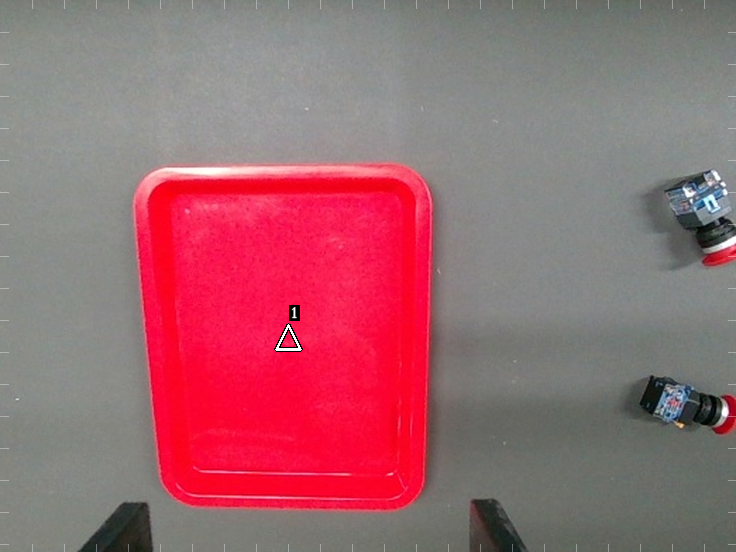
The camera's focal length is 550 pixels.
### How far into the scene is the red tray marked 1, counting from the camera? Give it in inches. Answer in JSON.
{"result_in": 21.1}

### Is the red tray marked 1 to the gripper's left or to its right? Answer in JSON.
{"result": "left"}

